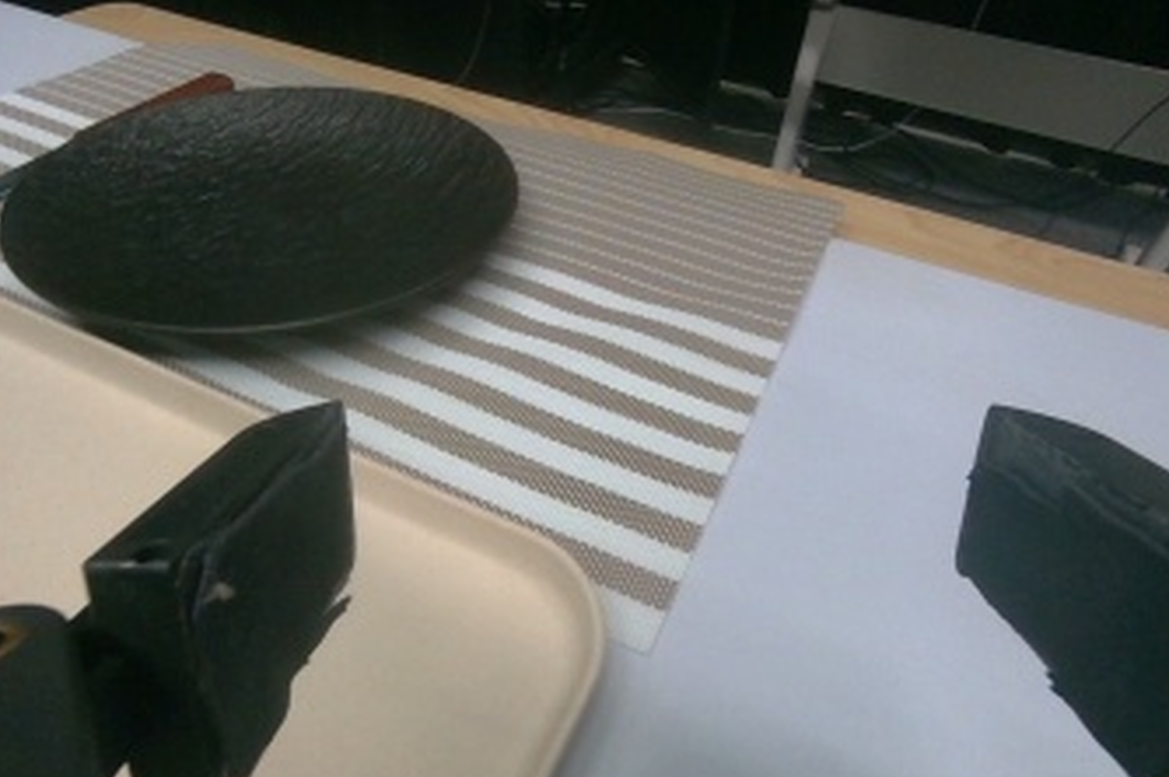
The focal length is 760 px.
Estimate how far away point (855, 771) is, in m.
0.187
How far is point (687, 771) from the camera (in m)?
0.184
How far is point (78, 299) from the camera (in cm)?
26.4
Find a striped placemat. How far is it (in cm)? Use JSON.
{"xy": [558, 393], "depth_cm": 27.5}
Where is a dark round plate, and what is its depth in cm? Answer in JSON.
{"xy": [274, 208], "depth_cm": 33.9}
